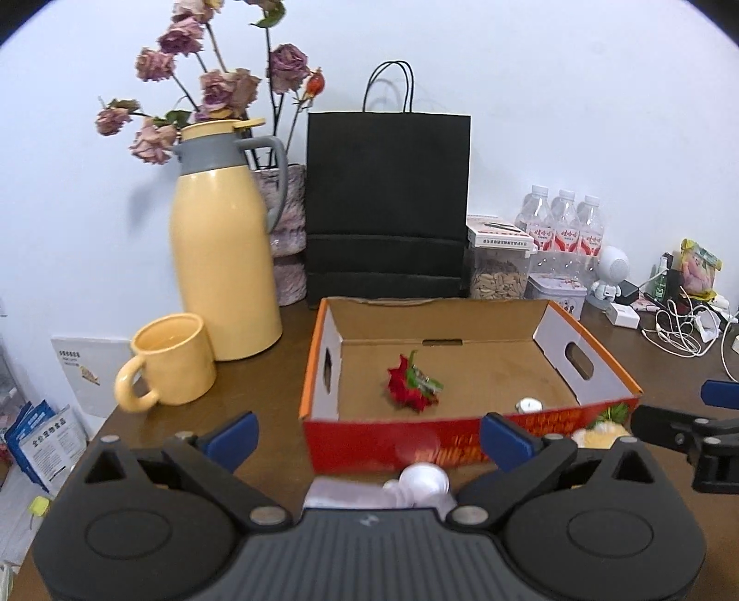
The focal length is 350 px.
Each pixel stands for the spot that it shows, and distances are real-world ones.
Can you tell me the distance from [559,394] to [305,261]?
0.429 metres

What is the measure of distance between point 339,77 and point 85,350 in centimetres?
101.2

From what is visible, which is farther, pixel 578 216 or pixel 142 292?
pixel 142 292

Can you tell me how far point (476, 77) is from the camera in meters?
0.473

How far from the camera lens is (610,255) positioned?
22.14 inches

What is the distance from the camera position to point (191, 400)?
363mm

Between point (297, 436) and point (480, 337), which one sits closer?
point (297, 436)

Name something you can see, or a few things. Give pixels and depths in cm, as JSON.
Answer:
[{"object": "red-green clip", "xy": [412, 383], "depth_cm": 34.4}]

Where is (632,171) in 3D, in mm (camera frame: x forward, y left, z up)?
(518, -571, 352)

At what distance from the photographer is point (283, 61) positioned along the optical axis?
328 mm

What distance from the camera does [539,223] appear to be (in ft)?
1.839

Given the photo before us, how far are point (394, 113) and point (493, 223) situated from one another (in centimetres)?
24.5

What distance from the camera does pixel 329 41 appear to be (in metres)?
0.447

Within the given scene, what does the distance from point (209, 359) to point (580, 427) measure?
16.29 inches

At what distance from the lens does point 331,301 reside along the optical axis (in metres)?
0.442

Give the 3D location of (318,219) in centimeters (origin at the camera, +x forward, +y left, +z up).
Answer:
(51.8, 8.3, 18.0)

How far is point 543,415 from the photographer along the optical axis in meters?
0.254
